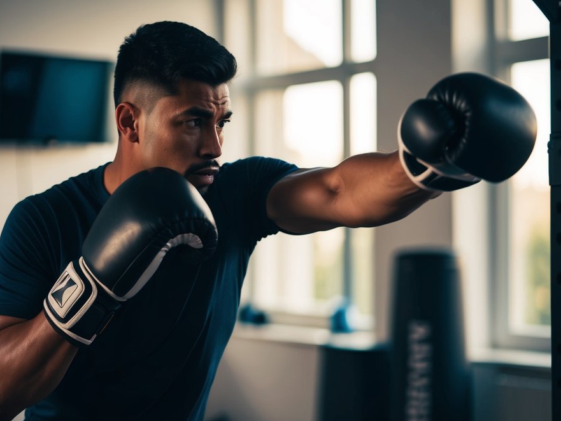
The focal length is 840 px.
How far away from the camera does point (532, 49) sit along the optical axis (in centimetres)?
394

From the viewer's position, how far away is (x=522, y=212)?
4057mm

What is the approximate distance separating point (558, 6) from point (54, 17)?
3740 mm

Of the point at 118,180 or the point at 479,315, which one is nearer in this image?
the point at 118,180

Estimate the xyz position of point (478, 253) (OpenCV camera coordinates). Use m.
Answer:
(0.95, 0.21, 4.05)

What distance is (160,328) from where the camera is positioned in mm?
1636

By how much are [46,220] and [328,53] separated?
3.63 metres

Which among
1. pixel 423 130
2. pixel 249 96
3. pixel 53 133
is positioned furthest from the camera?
pixel 249 96

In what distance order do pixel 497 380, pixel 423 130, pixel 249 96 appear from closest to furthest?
pixel 423 130 → pixel 497 380 → pixel 249 96

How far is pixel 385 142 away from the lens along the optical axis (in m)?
4.21

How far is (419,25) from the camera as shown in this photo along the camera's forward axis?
4.08 metres

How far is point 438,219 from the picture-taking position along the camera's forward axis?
4.01 meters

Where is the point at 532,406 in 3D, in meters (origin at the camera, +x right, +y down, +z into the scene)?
(1.08, 0.84, 3.60)

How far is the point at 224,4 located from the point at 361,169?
4078 mm

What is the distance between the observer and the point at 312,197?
168 cm

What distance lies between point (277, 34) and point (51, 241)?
4058mm

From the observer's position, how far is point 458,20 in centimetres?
396

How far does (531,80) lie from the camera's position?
4000 millimetres

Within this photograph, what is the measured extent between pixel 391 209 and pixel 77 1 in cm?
383

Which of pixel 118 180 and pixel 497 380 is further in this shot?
pixel 497 380

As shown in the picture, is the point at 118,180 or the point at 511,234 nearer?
the point at 118,180

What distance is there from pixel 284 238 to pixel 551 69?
3794 millimetres

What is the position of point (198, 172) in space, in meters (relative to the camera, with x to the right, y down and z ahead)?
(-0.16, -0.07, 1.62)
